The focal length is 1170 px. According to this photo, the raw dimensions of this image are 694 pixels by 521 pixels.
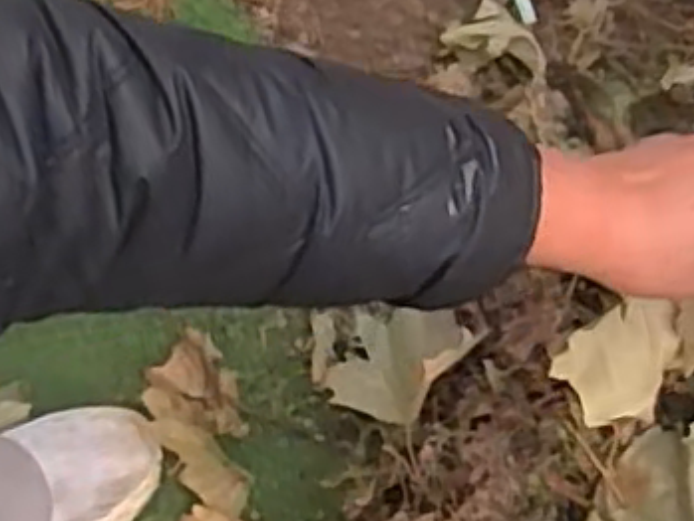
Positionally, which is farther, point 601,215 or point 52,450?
point 52,450

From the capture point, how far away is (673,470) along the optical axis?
2.508 feet

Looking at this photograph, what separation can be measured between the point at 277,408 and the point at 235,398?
3.2 centimetres

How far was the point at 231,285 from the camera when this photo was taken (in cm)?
43.9

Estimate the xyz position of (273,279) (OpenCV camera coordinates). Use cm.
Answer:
(-2.6, 0.8, 44.0)

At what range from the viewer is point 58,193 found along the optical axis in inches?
14.77

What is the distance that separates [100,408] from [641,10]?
505mm

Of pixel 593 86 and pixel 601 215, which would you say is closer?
pixel 601 215

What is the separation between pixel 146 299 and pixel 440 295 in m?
0.122

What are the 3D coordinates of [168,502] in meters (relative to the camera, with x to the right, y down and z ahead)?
(-0.124, 0.170, 0.827)

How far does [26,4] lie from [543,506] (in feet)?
1.632

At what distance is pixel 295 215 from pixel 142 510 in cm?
46.6

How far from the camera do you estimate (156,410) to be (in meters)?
0.848

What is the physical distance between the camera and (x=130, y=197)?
1.262ft

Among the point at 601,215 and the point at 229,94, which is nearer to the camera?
the point at 229,94

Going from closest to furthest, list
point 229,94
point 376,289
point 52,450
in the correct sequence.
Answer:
point 229,94 < point 376,289 < point 52,450

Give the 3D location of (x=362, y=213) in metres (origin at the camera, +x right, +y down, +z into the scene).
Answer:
(0.007, -0.016, 0.432)

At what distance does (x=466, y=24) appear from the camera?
904 mm

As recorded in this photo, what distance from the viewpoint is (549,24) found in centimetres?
92.0

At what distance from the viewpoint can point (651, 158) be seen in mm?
526

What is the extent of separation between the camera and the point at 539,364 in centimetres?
76.9

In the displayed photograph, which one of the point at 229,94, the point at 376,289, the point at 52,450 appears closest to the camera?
the point at 229,94
